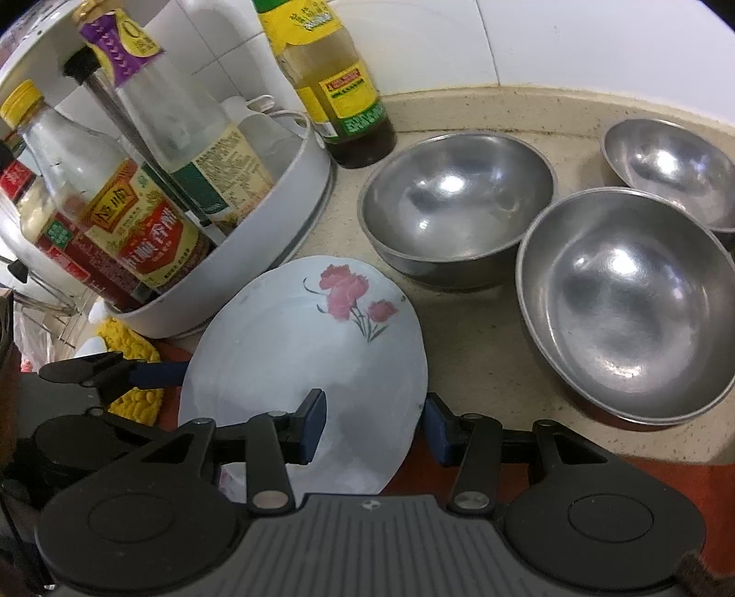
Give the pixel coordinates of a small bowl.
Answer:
(670, 169)

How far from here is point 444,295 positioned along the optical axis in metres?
0.206

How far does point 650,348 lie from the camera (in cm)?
11.9

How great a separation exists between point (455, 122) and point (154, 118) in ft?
0.868

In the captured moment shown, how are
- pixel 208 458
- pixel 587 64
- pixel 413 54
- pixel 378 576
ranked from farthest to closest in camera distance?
1. pixel 413 54
2. pixel 587 64
3. pixel 208 458
4. pixel 378 576

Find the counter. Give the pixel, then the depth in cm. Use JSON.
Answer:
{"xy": [483, 358], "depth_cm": 17.6}

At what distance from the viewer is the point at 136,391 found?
0.808 ft

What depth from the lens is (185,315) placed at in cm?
24.7

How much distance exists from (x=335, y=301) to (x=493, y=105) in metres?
0.238

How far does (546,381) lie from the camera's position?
0.156 metres

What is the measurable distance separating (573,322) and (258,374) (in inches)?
6.57

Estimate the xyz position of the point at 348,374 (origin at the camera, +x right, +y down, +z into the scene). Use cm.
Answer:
(-1.0, 2.6, 16.4)

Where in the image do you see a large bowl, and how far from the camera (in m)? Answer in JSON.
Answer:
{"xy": [459, 211], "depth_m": 0.209}

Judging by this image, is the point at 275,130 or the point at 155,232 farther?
the point at 275,130

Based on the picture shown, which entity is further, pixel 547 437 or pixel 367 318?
pixel 367 318

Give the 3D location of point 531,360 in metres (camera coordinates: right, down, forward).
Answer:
(0.084, 0.021, 0.165)

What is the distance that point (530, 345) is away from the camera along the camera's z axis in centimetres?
12.2

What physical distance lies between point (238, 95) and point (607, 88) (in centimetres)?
42.5

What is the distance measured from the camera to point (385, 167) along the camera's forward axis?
0.694ft

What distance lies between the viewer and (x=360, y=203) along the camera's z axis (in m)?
0.199
